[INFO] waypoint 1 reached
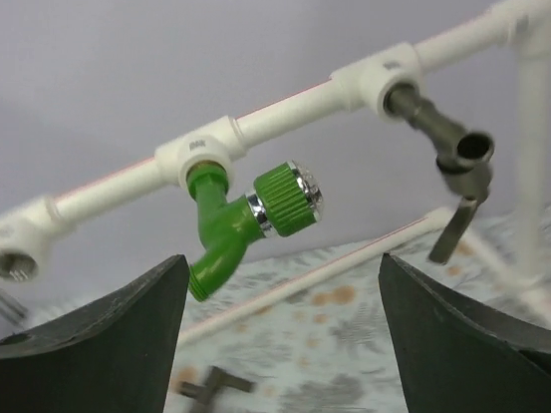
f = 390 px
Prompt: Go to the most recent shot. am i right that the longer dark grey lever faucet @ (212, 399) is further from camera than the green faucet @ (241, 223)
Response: Yes

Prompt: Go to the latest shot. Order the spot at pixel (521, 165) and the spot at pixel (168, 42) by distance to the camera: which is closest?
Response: The spot at pixel (521, 165)

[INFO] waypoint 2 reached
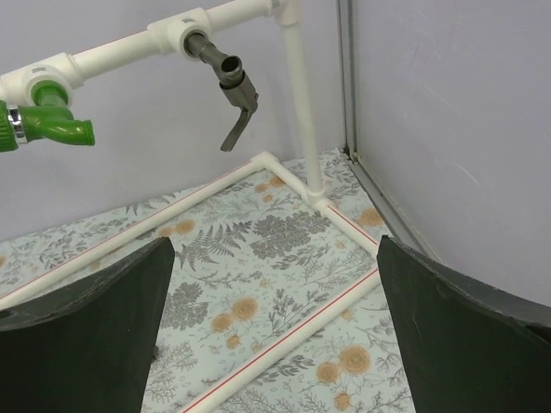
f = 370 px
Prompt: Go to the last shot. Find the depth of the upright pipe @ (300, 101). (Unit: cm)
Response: 52.3 cm

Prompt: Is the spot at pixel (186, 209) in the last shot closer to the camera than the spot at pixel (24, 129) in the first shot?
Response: No

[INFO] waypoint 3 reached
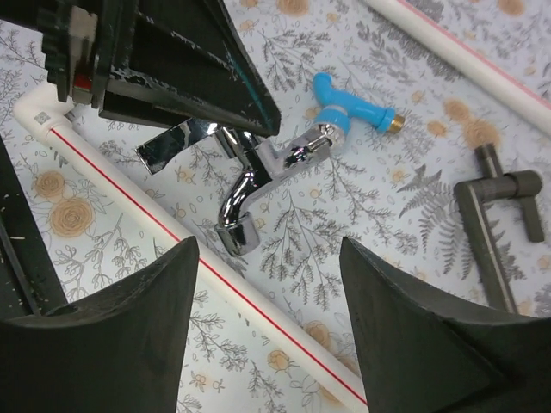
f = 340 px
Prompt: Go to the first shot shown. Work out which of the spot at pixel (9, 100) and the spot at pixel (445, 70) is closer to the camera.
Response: The spot at pixel (445, 70)

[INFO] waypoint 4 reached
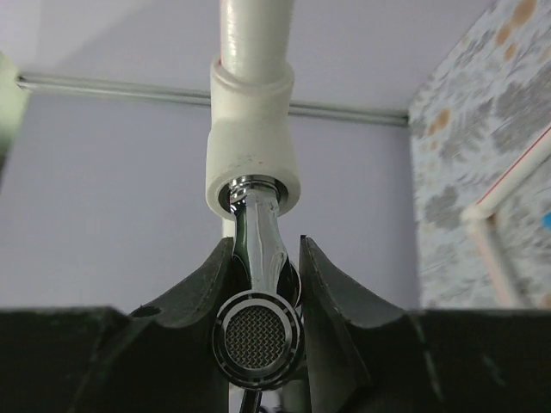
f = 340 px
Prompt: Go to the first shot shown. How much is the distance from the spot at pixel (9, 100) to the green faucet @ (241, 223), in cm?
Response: 59.5 cm

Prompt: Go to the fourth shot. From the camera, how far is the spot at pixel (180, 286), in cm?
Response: 9.4 cm

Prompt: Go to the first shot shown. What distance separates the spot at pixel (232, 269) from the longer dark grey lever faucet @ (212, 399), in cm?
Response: 43.7 cm

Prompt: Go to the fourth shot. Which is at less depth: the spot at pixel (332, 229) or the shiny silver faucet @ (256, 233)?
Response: The shiny silver faucet @ (256, 233)

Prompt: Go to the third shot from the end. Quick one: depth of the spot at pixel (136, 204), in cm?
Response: 80.6 cm

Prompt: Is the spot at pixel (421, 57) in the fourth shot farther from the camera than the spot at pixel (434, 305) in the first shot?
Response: Yes

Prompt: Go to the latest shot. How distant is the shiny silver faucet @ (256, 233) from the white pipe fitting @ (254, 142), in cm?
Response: 3.9 cm

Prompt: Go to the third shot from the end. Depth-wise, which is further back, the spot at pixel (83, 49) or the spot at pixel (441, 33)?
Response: The spot at pixel (83, 49)

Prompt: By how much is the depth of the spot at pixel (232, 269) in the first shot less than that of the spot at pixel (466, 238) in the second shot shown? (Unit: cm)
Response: 31.6 cm

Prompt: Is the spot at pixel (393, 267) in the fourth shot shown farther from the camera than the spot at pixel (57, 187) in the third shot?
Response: Yes

